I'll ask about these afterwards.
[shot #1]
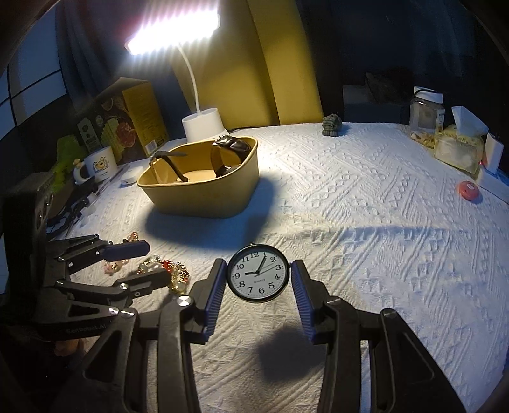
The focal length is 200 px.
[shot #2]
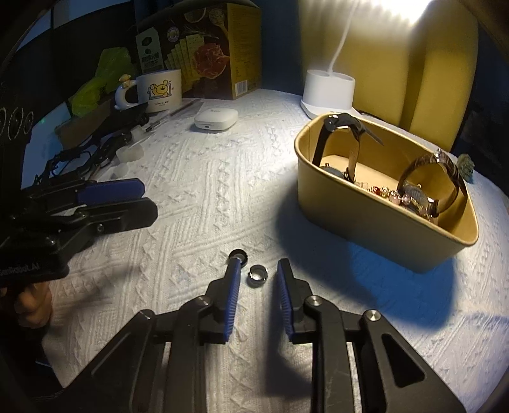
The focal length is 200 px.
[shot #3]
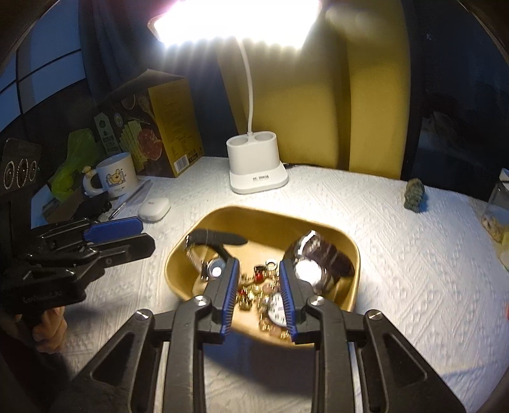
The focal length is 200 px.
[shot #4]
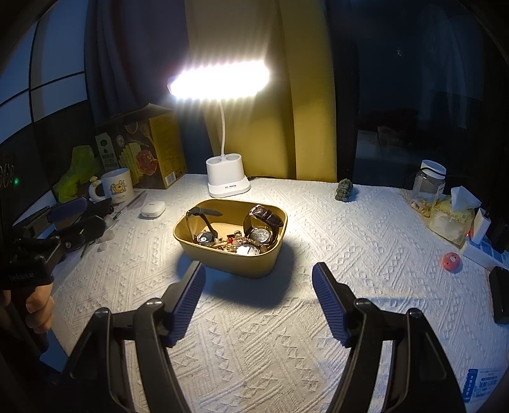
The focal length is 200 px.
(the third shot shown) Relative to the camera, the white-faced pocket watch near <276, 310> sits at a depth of 15.9 centimeters.
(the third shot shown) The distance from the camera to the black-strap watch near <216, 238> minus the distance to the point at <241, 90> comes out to -14.6 centimeters.
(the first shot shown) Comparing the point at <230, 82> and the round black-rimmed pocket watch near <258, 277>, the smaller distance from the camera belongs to the round black-rimmed pocket watch near <258, 277>.
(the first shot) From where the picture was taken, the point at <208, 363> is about 10.7 centimeters away.
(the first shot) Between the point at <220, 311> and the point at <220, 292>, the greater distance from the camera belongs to the point at <220, 311>.
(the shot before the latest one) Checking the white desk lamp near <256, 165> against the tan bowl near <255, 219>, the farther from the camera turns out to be the white desk lamp.
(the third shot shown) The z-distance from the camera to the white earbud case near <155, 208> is 29.4 centimeters.
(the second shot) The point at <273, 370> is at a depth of 8.5 centimeters.
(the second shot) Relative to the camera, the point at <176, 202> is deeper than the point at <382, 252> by 4.8 centimeters.
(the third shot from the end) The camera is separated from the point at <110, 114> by 27.7 centimeters.
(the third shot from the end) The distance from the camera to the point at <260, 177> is 18.7 centimeters.
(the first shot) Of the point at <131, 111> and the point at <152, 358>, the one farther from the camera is the point at <131, 111>.
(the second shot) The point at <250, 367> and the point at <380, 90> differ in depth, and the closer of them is the point at <250, 367>.
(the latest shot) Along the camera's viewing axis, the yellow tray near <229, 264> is 25.1 centimeters out.
